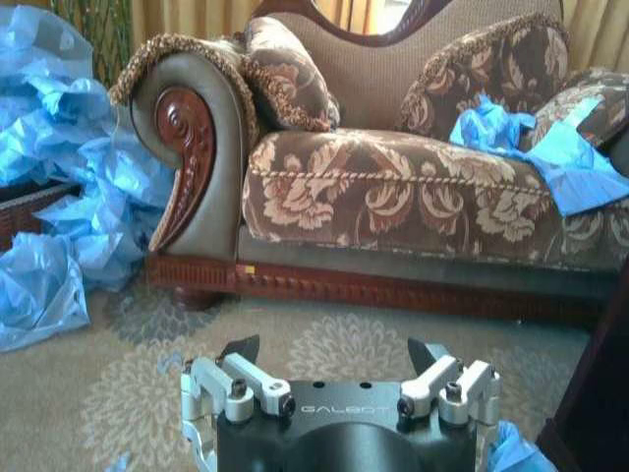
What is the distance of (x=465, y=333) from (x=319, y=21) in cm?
128.7

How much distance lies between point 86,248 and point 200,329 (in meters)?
0.40

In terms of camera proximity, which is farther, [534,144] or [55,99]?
[534,144]

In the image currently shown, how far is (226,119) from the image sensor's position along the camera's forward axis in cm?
86.9

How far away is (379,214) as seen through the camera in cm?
89.8

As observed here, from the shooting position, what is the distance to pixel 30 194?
1.08m

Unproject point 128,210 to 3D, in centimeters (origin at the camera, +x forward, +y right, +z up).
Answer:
(114.4, -68.5, 7.4)

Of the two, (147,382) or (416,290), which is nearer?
(147,382)

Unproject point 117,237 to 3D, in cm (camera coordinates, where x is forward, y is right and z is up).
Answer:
(103.1, -65.3, 0.2)

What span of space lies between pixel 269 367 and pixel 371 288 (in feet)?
1.22

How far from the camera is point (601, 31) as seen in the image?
2.35 meters

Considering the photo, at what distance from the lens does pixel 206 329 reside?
1.00 m

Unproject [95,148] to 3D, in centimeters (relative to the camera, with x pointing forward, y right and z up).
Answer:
(113.2, -79.5, 23.8)

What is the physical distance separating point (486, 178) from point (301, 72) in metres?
0.59

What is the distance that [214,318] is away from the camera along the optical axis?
3.426 ft

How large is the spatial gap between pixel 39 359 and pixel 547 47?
6.948ft

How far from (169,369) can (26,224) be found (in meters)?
0.65

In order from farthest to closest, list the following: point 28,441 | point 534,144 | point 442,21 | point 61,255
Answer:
point 442,21, point 534,144, point 61,255, point 28,441

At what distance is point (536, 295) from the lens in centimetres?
111.0

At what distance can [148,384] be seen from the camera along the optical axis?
32.57 inches

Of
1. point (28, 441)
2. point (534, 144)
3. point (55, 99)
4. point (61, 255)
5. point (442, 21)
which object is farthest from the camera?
point (442, 21)

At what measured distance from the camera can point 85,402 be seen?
0.77m

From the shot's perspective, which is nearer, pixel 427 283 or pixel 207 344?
pixel 207 344
